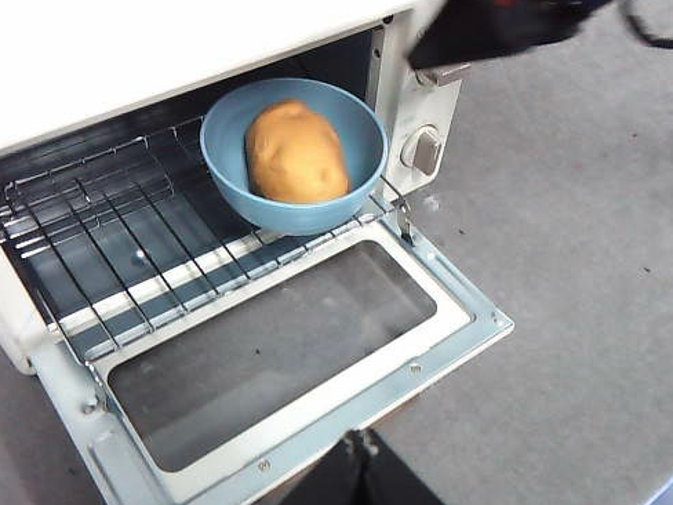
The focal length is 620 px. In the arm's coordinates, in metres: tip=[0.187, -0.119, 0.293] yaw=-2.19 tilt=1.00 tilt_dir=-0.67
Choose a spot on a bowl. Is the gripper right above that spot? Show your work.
Bowl: at (219, 145)
Spot straight below the gripper: below the picture
Error right in the picture ≈ -0.082 m
Error up in the picture ≈ 0.293 m
Picture right, in the arm's axes = (cos(yaw), sin(yaw)) = (cos(-2.19), sin(-2.19)) = (-0.580, -0.814)
Picture up, in the arm's axes = (-sin(yaw), cos(yaw)) = (0.814, -0.580)
Move = error right * picture right + error up * picture up = -0.082 * (-0.580, -0.814) + 0.293 * (0.814, -0.580) = (0.286, -0.103) m
Goal = tip + move = (0.187, -0.119) + (0.286, -0.103) = (0.473, -0.222) m
Length of the move = sqrt(0.286^2 + (-0.103)^2) = 0.304 m
Lined up (within 0.02 m)? 0.304 >= 0.02, so no
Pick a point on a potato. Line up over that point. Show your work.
Potato: at (297, 149)
Spot straight below the gripper: below the picture
Error right in the picture ≈ -0.030 m
Error up in the picture ≈ 0.273 m
Picture right, in the arm's axes = (cos(yaw), sin(yaw)) = (cos(-2.19), sin(-2.19)) = (-0.580, -0.814)
Picture up, in the arm's axes = (-sin(yaw), cos(yaw)) = (0.814, -0.580)
Move = error right * picture right + error up * picture up = -0.030 * (-0.580, -0.814) + 0.273 * (0.814, -0.580) = (0.240, -0.134) m
Goal = tip + move = (0.187, -0.119) + (0.240, -0.134) = (0.427, -0.253) m
Length of the move = sqrt(0.240^2 + (-0.134)^2) = 0.275 m
Lined up before moving (within 0.02 m)? 0.275 >= 0.02, so no
